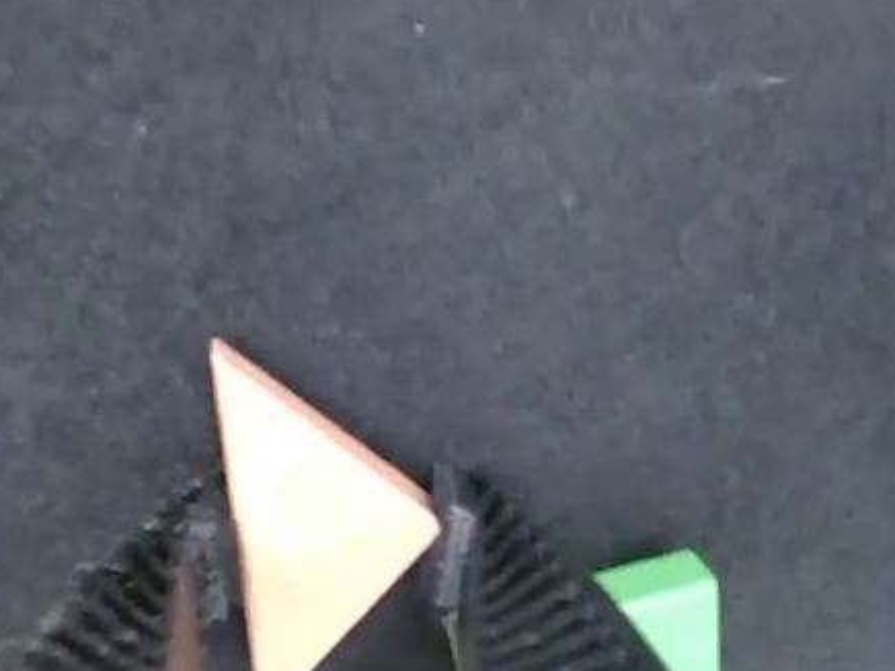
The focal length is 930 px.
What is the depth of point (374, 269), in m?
0.12
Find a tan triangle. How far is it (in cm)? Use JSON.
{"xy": [333, 524], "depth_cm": 11.6}
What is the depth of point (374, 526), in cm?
11.6
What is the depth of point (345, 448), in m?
0.11
